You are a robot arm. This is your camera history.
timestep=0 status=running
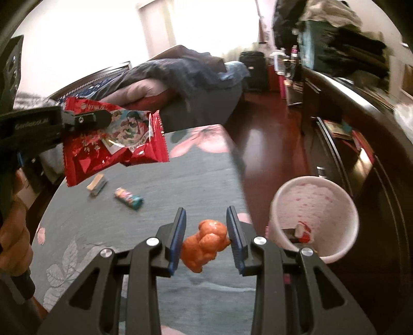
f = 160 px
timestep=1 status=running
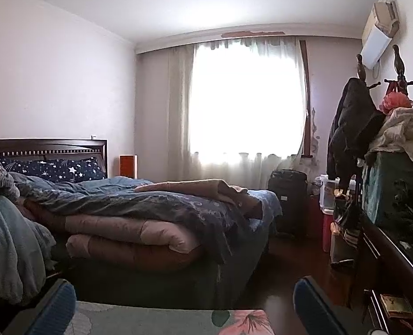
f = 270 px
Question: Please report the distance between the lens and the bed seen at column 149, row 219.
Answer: about 0.895 m

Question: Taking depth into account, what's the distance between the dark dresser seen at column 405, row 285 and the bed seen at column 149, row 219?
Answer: about 0.878 m

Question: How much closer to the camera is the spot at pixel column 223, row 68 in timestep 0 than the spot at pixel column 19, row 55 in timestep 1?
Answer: 1.125 m

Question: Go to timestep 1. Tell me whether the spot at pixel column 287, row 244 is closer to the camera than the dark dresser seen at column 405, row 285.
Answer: no

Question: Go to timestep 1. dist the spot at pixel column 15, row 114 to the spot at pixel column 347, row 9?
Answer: about 3.558 m

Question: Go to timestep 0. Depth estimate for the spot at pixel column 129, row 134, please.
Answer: about 0.146 m

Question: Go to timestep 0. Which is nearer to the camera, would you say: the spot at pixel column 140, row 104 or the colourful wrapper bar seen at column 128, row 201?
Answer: the colourful wrapper bar seen at column 128, row 201

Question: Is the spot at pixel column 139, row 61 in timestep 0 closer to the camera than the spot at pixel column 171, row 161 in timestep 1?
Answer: yes

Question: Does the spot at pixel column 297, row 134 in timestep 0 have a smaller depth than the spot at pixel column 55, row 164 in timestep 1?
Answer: yes

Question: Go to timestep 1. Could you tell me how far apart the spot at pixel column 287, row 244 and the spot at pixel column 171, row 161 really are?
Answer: about 1.892 m

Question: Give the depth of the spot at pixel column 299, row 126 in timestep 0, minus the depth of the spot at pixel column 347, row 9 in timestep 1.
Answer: -0.907 m

